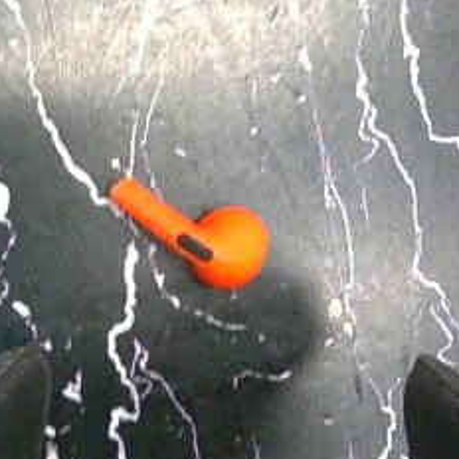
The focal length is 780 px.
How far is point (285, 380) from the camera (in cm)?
17.3
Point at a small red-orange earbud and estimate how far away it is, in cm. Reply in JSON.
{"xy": [220, 246], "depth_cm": 15.2}
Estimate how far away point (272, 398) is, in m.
0.173
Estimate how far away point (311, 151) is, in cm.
16.5
